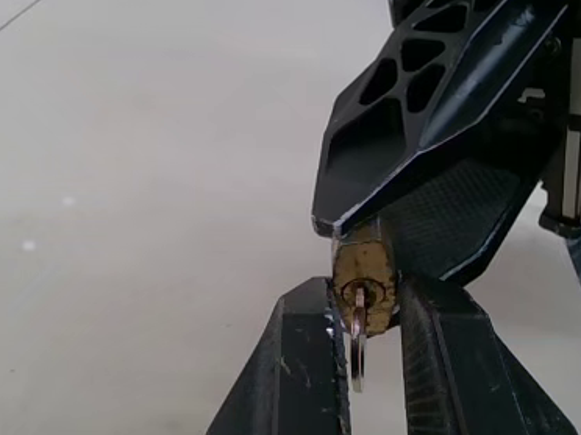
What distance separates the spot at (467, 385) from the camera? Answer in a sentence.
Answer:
The camera is separated from the spot at (467, 385) by 6.6 centimetres.
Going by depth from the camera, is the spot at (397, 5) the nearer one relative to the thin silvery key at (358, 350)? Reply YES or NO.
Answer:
NO.
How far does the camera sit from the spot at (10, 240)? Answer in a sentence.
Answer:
The camera is separated from the spot at (10, 240) by 25.1 centimetres.
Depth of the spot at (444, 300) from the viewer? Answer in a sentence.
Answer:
The spot at (444, 300) appears at a camera distance of 8.2 centimetres.
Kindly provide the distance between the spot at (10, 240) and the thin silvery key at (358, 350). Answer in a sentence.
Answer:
In the real scene, the spot at (10, 240) and the thin silvery key at (358, 350) are separated by 20.0 centimetres, point to point.
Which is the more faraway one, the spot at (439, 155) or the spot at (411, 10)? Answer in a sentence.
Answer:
Between the spot at (439, 155) and the spot at (411, 10), the more distant from the lens is the spot at (411, 10).
